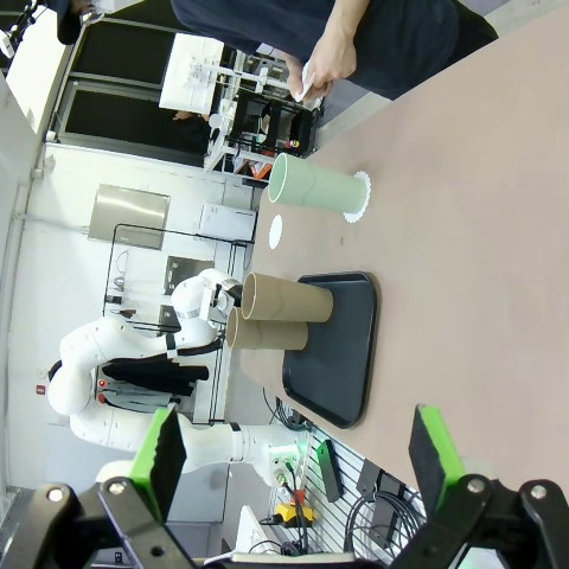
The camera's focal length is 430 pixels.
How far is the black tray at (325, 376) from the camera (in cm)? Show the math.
Actual size ≈ 26.7 cm
Edges: (321, 417), (337, 274)
Size in the image = √((337 - 321)² + (417 - 274)²) = 144 px
Depth = focal length × actual size / size in the image = 430 × 26.7 / 144 = 79.7 cm
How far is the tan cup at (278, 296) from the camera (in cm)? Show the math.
Actual size ≈ 16.8 cm
Edges: (243, 295), (332, 300)
Size in the image = √((332 - 243)² + (300 - 295)²) = 89 px
Depth = focal length × actual size / size in the image = 430 × 16.8 / 89 = 81.2 cm
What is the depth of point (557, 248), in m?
0.355
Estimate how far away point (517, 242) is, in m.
0.407
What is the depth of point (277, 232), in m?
1.156
